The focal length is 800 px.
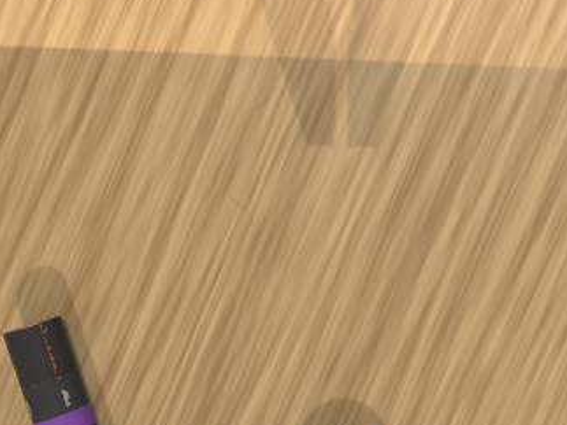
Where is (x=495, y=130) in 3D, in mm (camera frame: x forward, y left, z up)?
(197, -54, 21)

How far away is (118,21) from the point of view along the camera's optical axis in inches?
8.30

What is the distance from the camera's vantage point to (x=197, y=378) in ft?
0.690

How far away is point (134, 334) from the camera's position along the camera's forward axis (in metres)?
0.213

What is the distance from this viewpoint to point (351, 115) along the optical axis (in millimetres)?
202

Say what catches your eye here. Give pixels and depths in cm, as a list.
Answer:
- battery (62, 418): 20.2 cm

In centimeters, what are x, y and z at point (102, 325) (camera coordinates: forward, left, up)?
(21.4, 4.7, -3.0)

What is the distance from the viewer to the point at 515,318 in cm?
19.8

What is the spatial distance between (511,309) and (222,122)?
0.290 ft

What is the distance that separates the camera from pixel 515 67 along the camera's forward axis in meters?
0.196

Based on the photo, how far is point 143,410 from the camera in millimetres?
213

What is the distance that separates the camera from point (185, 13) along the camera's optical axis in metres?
0.208
